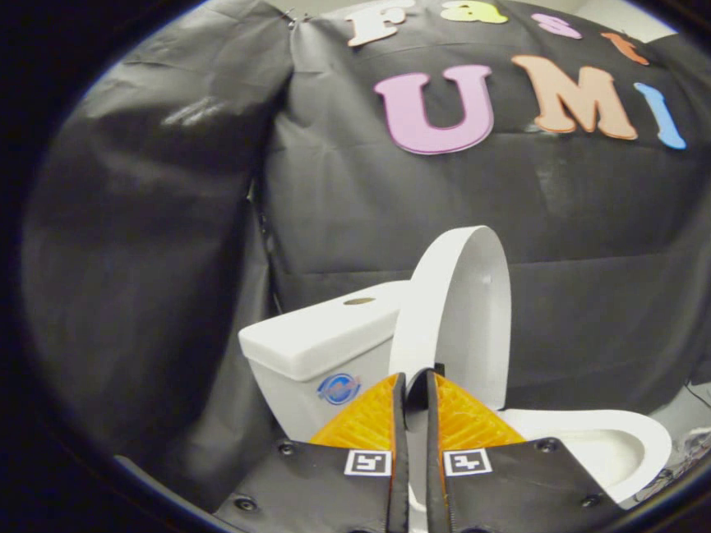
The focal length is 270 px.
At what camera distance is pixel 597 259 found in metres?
0.48

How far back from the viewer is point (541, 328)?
561 millimetres

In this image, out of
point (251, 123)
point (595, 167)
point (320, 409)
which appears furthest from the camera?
point (251, 123)

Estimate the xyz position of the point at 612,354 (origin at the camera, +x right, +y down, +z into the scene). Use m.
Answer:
(0.719, 0.300, 0.466)

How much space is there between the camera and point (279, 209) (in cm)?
70.9

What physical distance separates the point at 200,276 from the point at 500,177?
2.347ft

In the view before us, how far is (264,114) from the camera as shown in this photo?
2.002 ft

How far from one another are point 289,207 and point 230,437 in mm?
640

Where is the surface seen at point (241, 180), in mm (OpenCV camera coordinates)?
(-302, -245, 610)

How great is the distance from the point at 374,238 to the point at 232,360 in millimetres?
475

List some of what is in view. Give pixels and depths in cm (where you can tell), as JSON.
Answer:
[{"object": "glossy white toilet", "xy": [597, 447]}, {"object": "tank", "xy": [317, 341], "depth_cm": 24.8}]

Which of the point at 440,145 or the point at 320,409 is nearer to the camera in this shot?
the point at 320,409

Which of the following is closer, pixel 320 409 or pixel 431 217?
pixel 320 409

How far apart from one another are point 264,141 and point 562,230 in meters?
0.86

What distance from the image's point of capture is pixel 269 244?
715 millimetres

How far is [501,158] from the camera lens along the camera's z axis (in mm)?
530

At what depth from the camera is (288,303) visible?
0.74 meters

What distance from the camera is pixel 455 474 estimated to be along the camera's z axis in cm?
5.1
